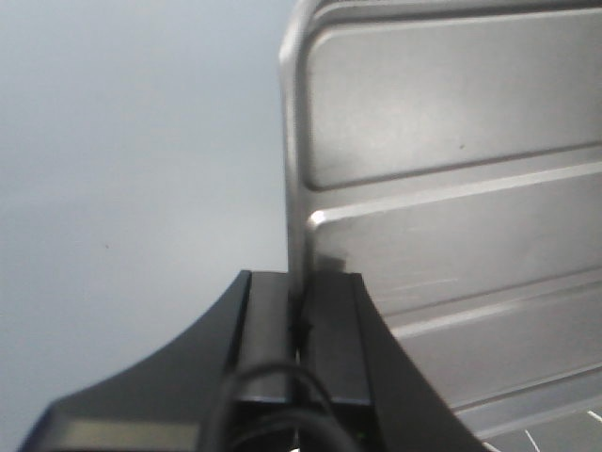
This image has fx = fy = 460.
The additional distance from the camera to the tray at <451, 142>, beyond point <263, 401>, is 0.059 metres.
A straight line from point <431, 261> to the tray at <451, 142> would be 0.040 metres long.
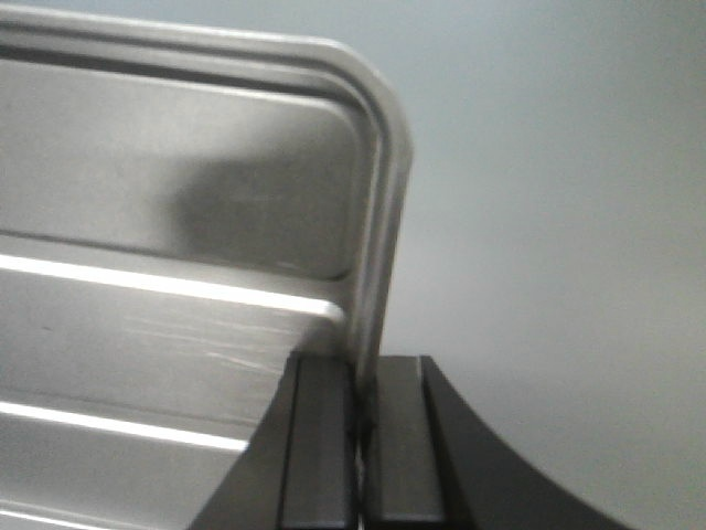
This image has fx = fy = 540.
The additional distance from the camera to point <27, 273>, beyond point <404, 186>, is 0.024 metres.
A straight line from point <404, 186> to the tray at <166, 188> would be 0.051 metres long.
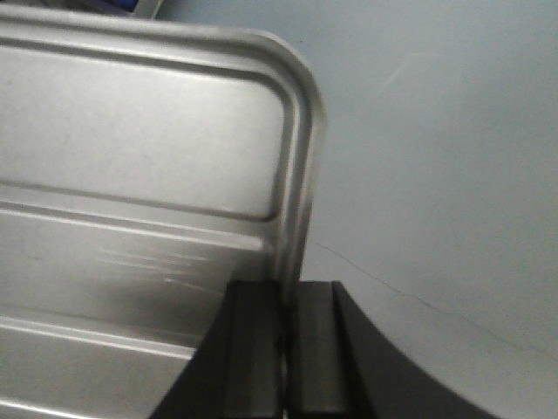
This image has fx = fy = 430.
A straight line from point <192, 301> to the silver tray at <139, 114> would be 0.055 metres long.
